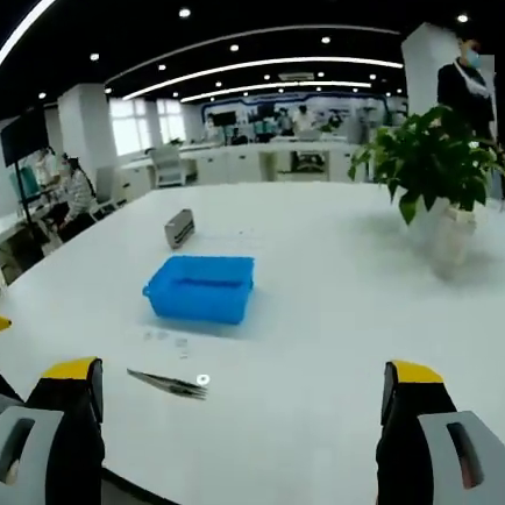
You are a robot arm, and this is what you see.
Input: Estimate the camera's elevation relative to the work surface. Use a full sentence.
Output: The lens's height over the work surface is 26.1 cm.
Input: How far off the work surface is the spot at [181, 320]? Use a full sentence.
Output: Measured up from the work surface, the spot at [181, 320] is at 0.0 cm.
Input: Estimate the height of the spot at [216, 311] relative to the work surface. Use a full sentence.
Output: Relative to the work surface, the height of the spot at [216, 311] is 1.7 cm.
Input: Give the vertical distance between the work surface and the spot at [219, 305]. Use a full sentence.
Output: Measured up from the work surface, the spot at [219, 305] is at 2.6 cm.
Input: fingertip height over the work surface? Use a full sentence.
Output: The fingertips are 14.5 cm off the work surface.
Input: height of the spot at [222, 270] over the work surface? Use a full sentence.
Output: The spot at [222, 270] is 1.8 cm above the work surface.
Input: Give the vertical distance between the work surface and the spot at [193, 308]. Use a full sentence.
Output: Relative to the work surface, the height of the spot at [193, 308] is 1.9 cm.
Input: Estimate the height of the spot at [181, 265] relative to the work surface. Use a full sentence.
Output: Relative to the work surface, the height of the spot at [181, 265] is 2.4 cm.
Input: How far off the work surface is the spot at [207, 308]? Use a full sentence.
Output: Measured up from the work surface, the spot at [207, 308] is at 2.1 cm.
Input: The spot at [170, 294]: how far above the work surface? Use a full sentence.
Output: The spot at [170, 294] is 3.6 cm above the work surface.
